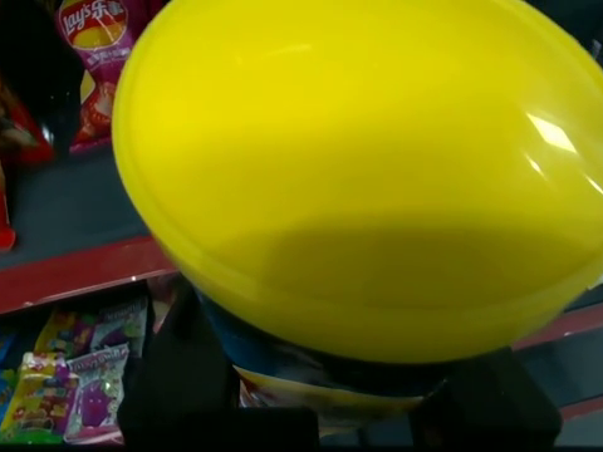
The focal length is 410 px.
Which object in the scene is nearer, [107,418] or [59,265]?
[59,265]

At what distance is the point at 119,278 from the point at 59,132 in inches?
9.92

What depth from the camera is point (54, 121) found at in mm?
488

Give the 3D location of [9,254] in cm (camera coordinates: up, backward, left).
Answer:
(-2.5, -35.0, 26.1)

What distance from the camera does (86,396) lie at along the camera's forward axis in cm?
65.4

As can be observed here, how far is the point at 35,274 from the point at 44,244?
1.11 inches

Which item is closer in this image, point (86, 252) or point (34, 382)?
point (86, 252)

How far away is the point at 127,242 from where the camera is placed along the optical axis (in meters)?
0.343

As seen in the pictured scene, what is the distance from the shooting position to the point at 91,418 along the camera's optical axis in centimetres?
63.3

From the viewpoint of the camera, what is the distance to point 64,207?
391 mm

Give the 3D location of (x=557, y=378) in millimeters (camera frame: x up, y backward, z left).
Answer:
(-375, -1019, -627)

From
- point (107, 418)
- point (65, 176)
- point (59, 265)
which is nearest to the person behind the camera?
point (59, 265)

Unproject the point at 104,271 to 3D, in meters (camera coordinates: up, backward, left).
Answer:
(-0.040, -0.345, 0.170)

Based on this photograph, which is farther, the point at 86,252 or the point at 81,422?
the point at 81,422

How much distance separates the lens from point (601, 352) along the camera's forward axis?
1056 millimetres

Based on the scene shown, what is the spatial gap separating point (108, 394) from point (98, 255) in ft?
1.376

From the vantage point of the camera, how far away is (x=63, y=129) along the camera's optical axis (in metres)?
0.485

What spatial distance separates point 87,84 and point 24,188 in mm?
134

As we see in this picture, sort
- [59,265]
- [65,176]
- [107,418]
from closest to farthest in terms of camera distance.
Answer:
[59,265]
[65,176]
[107,418]

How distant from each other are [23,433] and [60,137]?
489mm

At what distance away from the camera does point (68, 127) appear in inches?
19.12

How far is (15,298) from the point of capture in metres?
0.345

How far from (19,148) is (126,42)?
178 millimetres
